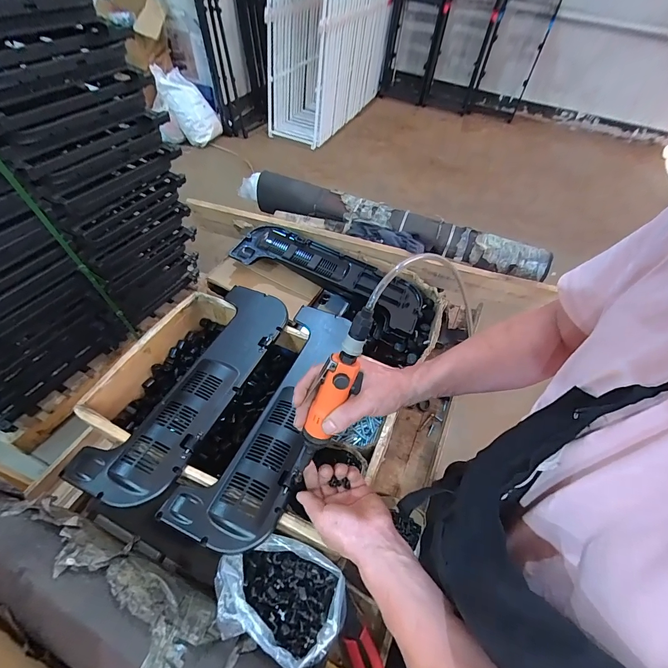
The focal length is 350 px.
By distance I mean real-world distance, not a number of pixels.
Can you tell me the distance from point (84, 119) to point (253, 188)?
53.0cm

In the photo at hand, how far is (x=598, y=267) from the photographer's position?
0.366 metres

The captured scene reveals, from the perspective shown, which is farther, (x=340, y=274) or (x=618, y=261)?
(x=340, y=274)

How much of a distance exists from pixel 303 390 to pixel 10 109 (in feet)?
3.802

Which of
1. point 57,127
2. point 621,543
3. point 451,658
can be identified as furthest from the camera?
point 57,127

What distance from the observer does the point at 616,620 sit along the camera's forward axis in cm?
20.7

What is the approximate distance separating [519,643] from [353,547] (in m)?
0.220

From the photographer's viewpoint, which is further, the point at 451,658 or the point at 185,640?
the point at 185,640

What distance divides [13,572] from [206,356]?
39.1cm

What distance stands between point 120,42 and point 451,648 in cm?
166.1

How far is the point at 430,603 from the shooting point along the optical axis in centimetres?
36.2

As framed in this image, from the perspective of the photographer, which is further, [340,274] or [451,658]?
[340,274]

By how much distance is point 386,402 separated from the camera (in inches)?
16.97

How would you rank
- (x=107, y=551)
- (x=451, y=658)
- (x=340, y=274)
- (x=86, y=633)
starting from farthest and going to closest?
1. (x=340, y=274)
2. (x=107, y=551)
3. (x=86, y=633)
4. (x=451, y=658)

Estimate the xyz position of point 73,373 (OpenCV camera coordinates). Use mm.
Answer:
(-1149, 176, 1529)

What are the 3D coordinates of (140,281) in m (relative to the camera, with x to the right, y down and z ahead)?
(-1.008, -0.272, 1.808)

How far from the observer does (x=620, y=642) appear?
0.658 feet

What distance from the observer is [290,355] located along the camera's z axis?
2.721ft

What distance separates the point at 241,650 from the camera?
17.49 inches

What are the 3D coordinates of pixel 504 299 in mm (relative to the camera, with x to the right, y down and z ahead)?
(484, -99, 986)

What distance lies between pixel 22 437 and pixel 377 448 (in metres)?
1.475

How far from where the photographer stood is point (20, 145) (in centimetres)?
97.3

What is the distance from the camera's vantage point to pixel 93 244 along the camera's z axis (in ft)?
4.202
